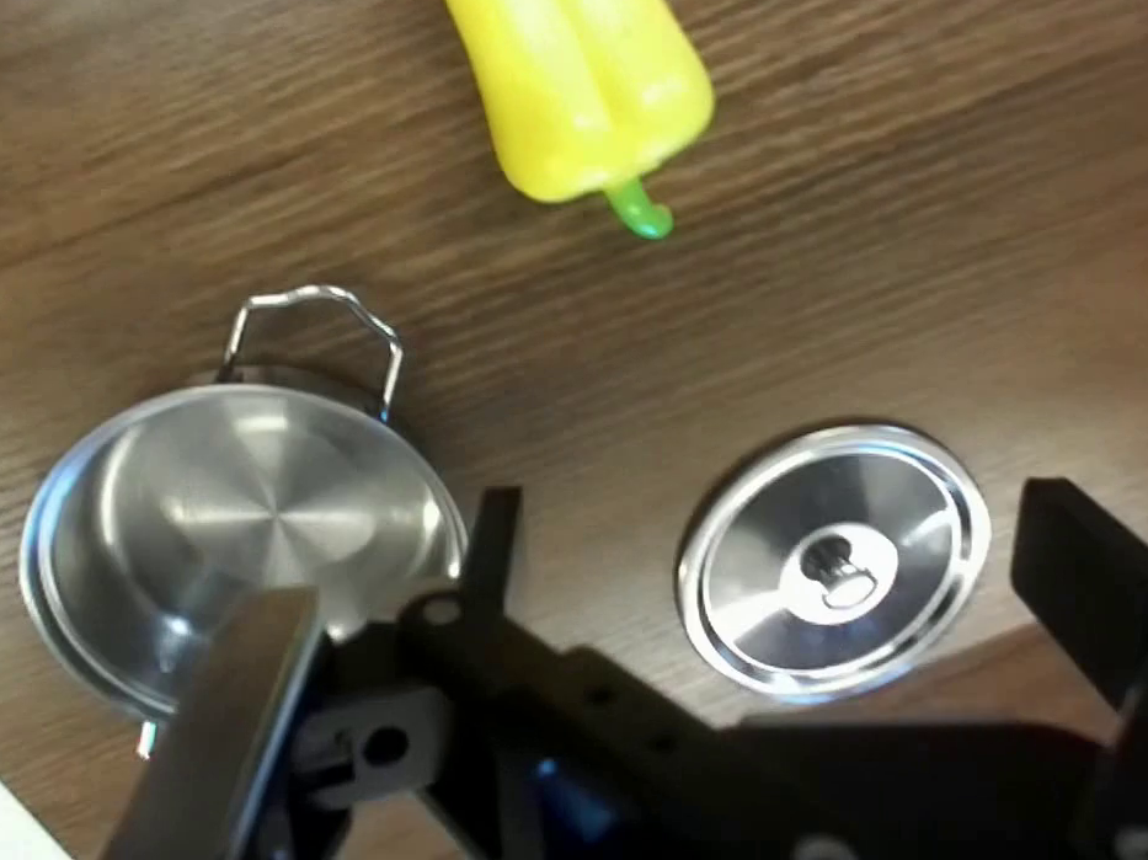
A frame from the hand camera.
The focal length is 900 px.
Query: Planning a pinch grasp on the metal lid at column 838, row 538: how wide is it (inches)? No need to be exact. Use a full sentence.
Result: For the metal lid at column 838, row 538, the width is 4 inches.
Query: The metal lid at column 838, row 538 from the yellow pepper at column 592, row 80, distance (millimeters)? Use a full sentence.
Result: Taking depth into account, the metal lid at column 838, row 538 and the yellow pepper at column 592, row 80 are 156 millimeters apart.
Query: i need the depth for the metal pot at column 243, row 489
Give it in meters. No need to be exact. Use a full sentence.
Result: The range from the camera to the metal pot at column 243, row 489 is 0.24 meters.
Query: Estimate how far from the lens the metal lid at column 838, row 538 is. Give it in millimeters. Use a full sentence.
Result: The metal lid at column 838, row 538 lies at roughly 275 millimeters from the camera.
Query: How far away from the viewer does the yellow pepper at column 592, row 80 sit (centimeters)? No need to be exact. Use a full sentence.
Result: The z-distance from the camera to the yellow pepper at column 592, row 80 is 18 centimeters.
